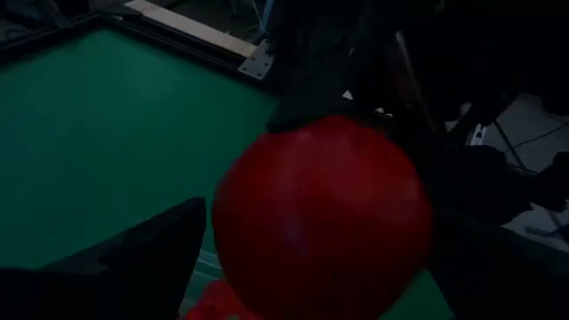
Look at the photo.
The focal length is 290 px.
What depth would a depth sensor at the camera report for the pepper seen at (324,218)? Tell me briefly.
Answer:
Measured from the camera, the pepper seen at (324,218) is 7.9 cm away.
